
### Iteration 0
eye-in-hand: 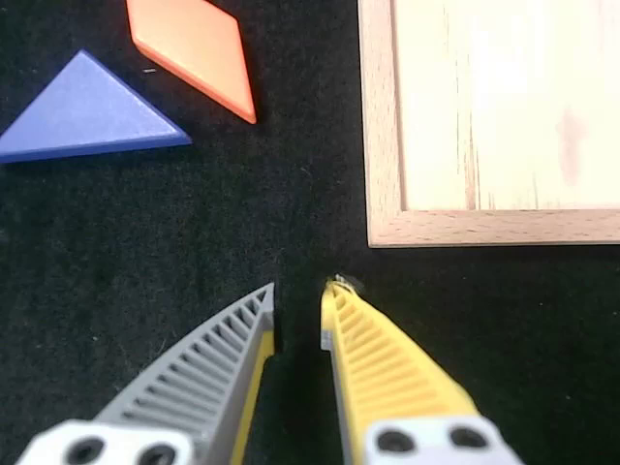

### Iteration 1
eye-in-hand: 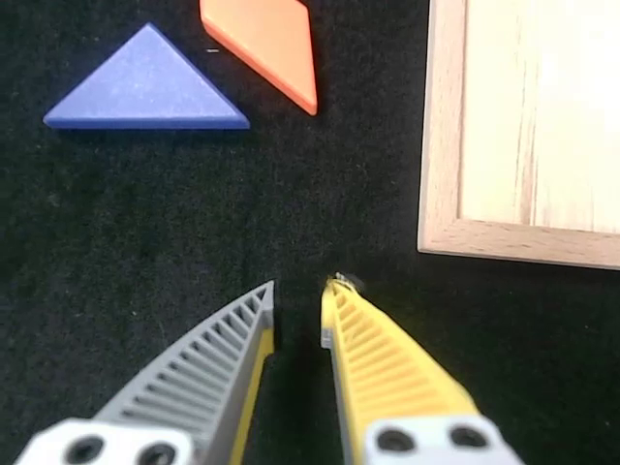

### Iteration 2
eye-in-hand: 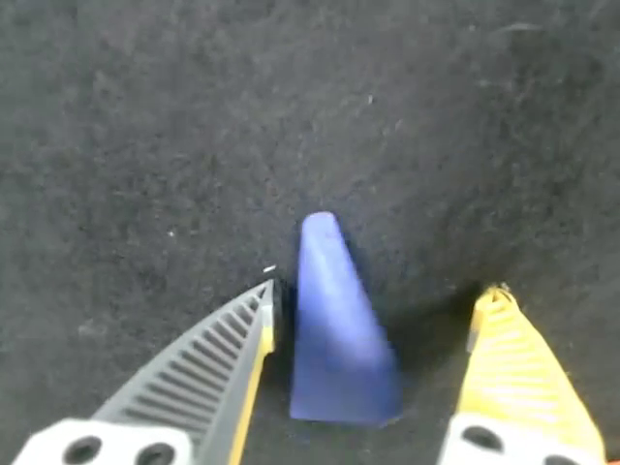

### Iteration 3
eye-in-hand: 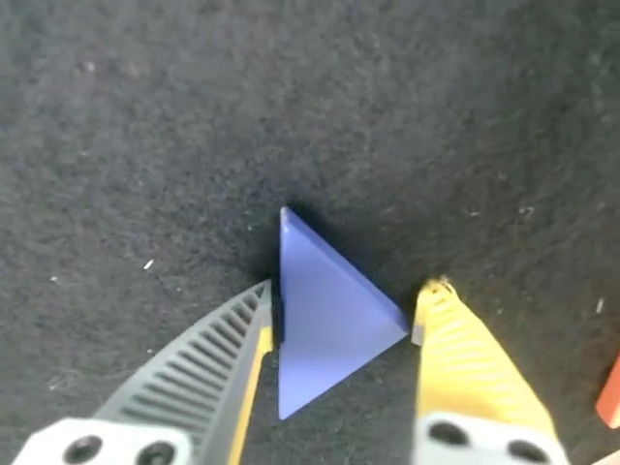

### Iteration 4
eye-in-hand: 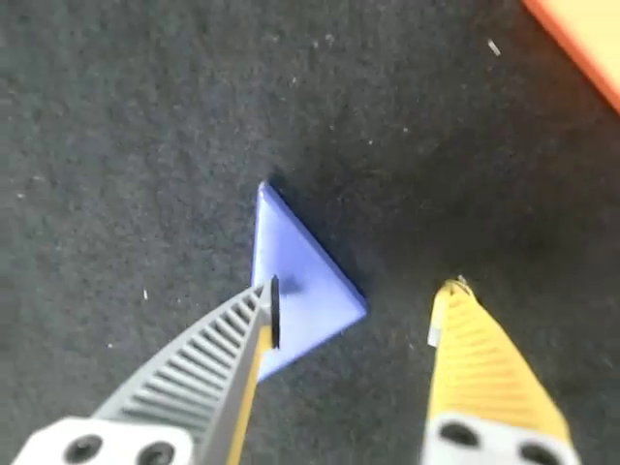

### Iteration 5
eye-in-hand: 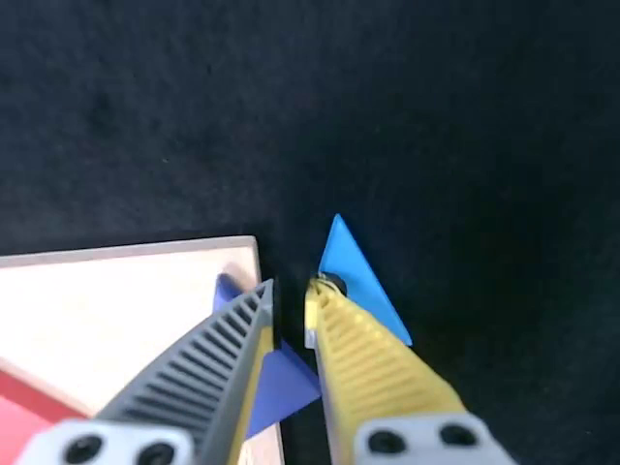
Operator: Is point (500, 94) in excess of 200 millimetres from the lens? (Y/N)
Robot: N
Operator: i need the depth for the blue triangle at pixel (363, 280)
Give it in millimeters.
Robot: 123 millimetres
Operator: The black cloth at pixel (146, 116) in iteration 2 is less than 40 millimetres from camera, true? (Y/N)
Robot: N
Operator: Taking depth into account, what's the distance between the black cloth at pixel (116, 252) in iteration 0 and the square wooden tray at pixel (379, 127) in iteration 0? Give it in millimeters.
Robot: 93 millimetres
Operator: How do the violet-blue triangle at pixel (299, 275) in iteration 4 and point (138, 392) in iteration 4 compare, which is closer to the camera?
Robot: Point (138, 392) in iteration 4
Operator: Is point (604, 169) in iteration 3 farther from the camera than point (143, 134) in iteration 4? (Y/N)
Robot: N
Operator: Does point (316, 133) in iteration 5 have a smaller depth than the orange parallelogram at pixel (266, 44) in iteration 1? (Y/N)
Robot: Y
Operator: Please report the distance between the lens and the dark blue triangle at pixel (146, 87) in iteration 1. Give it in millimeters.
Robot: 138 millimetres
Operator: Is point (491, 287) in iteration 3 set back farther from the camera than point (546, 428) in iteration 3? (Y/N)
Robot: Y
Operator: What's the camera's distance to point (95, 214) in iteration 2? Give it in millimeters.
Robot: 98 millimetres
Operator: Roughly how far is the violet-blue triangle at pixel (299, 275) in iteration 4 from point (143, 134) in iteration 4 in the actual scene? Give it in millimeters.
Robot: 59 millimetres
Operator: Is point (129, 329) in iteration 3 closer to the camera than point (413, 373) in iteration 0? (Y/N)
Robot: N
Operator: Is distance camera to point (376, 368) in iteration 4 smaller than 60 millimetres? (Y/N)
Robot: N
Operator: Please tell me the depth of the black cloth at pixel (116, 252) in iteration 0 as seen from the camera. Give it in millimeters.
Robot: 142 millimetres
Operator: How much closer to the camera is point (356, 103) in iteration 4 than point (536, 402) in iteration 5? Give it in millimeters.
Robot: 25 millimetres
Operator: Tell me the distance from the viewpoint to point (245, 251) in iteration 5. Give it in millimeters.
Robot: 117 millimetres
